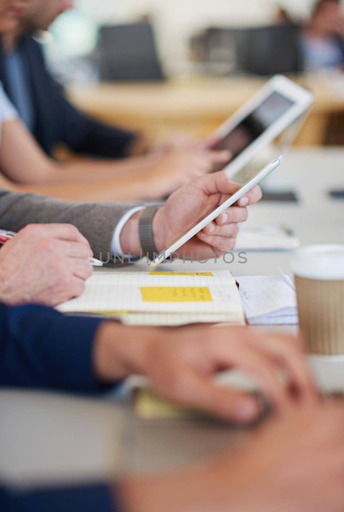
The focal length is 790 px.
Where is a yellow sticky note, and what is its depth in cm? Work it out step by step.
Pixel: (175, 294)
Opposite edges: (140, 293), (211, 294)
Apparent span = √((211 − 140)² + (294 − 293)²) = 71 px
Physical span ≈ 7.4 cm
Distance = focal length × physical span ÷ apparent span = 790 × 7.4 ÷ 71 = 82.3 cm
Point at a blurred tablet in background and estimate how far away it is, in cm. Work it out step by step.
Pixel: (262, 121)
Opposite edges: (224, 169), (298, 85)
Apparent span = √((298 − 224)² + (169 − 85)²) = 112 px
Physical span ≈ 18.0 cm
Distance = focal length × physical span ÷ apparent span = 790 × 18.0 ÷ 112 = 127.0 cm
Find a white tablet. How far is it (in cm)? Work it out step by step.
Pixel: (216, 213)
Opposite edges: (150, 266), (282, 157)
Apparent span = √((282 − 150)² + (266 − 157)²) = 171 px
Physical span ≈ 18.9 cm
Distance = focal length × physical span ÷ apparent span = 790 × 18.9 ÷ 171 = 87.3 cm
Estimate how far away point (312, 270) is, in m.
0.74
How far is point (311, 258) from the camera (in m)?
0.74
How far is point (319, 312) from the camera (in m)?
0.75
